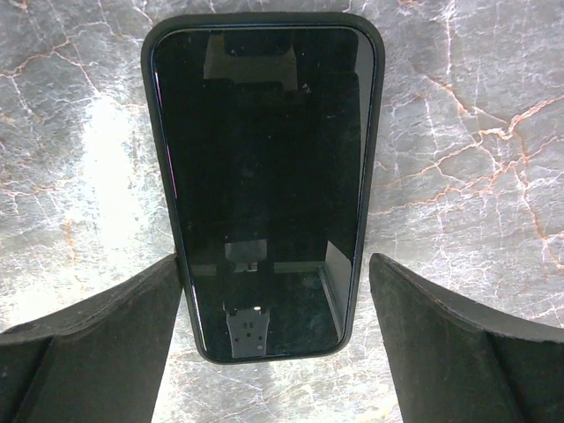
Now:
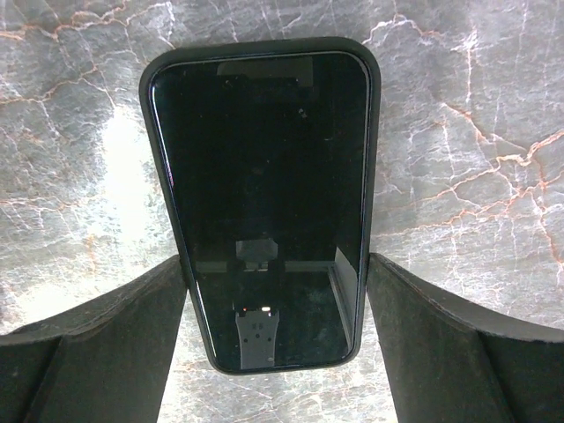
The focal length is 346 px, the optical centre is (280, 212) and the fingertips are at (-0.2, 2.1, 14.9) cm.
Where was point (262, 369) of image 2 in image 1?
[251, 358]
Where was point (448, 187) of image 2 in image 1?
[433, 162]
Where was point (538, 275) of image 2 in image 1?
[523, 252]
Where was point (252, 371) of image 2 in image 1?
[242, 360]
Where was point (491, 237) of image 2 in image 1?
[476, 214]
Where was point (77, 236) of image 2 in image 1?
[55, 222]
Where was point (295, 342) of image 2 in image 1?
[286, 329]
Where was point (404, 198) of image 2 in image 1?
[388, 175]
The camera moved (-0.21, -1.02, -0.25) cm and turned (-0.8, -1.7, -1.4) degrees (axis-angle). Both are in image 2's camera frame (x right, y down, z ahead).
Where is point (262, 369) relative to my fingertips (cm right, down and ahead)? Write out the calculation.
Same point in image 1: (251, 358)
Lens distortion: small
With the camera's turn undone = (251, 358) rotated by (0.8, 1.7, 1.4) degrees = (258, 351)
Parallax in y = 351 - 369 = -18 px
Pixels from centre = 351 - 212 = 139 px
Depth = (focal length × move down - pixels from centre × move ahead) / parallax = (346 × (-1.02) - 139 × (-0.25)) / (-18) = (-352.92 - (-34.75)) / (-18) = -318.17 / (-18) = 17.7 cm
Right of the camera = (x - centre x) × depth / focal length = (262 - 280) × 17.7 / 346 = -0.9 cm
Down from the camera = (y - centre y) × depth / focal length = (369 - 212) × 17.7 / 346 = 8.0 cm
From the fingertips = (right, down, depth) - fingertips = (-0.9, 8.0, 17.7) - (-0.2, 2.1, 14.9) = (-0.7, 5.9, 2.8) cm
Is that point where the fingertips would close? no
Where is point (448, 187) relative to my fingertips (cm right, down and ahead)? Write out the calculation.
Same point in image 1: (433, 162)
Lens distortion: small
With the camera's turn undone = (433, 162) rotated by (0.8, 1.7, 1.4) degrees = (447, 160)
Parallax in y = 160 - 187 = -27 px
Pixels from centre = 160 - 212 = -52 px
Depth = (focal length × move down - pixels from centre × move ahead) / parallax = (346 × (-1.02) - (-52) × (-0.25)) / (-27) = (-352.92 - 13) / (-27) = -365.92 / (-27) = 13.6 cm
Right of the camera = (x - centre x) × depth / focal length = (448 - 280) × 13.6 / 346 = 6.6 cm
Down from the camera = (y - centre y) × depth / focal length = (187 - 212) × 13.6 / 346 = -1.0 cm
From the fingertips = (right, down, depth) - fingertips = (6.6, -1.0, 13.6) - (-0.2, 2.1, 14.9) = (6.8, -3.1, -1.3) cm
Is that point where the fingertips would close? no
